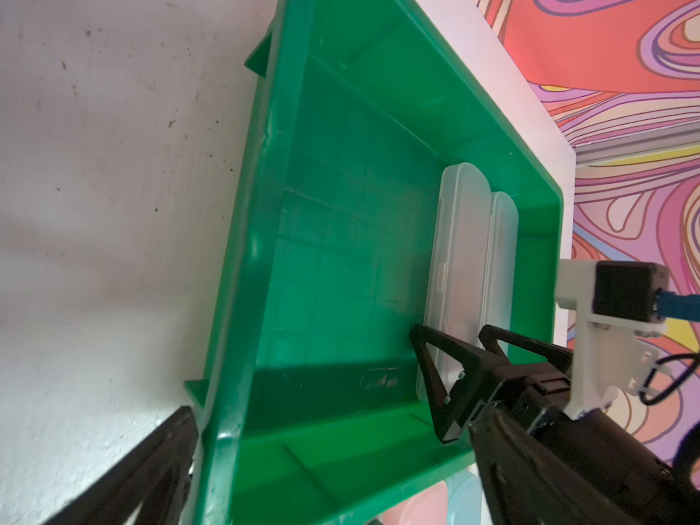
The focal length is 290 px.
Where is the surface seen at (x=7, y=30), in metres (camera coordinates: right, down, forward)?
(-0.122, -0.077, 0.097)

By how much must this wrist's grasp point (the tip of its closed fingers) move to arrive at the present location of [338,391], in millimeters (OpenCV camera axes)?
(-3, 34, 109)

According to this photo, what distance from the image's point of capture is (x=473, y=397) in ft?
0.671

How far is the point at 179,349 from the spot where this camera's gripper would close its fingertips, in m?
0.089

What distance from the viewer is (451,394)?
217 mm

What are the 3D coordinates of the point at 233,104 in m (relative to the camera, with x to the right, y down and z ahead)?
(-0.062, -0.079, 0.152)

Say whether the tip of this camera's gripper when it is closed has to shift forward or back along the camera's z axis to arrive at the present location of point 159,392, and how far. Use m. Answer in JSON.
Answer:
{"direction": "forward", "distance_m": 0.037}

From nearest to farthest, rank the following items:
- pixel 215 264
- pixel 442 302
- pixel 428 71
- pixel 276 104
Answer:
pixel 276 104 → pixel 215 264 → pixel 428 71 → pixel 442 302

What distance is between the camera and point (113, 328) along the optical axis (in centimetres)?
12.0

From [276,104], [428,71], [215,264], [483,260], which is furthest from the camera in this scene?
[483,260]

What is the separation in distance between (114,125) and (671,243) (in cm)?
83.7

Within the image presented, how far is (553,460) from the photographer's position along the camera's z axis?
0.236 ft

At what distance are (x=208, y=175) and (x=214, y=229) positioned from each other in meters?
0.025

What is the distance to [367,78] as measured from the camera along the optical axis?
0.192 m

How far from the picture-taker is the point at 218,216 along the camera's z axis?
0.487ft

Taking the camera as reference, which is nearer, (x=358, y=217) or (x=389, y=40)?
(x=389, y=40)

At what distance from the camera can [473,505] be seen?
1.068 ft

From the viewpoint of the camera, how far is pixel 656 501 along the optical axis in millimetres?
165

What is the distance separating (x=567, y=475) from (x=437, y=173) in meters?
0.246

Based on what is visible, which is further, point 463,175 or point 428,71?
point 463,175

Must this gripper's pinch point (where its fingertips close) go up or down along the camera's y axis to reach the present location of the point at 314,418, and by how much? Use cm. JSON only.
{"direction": "down", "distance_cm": 4.5}

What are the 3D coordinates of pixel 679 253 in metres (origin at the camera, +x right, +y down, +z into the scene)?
(0.602, -0.017, 0.572)

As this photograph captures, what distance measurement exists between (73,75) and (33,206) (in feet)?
0.167

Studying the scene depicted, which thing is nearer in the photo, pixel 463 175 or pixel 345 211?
pixel 345 211

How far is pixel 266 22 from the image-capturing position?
0.535 ft

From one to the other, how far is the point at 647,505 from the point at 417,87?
0.257m

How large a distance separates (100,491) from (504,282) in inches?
14.81
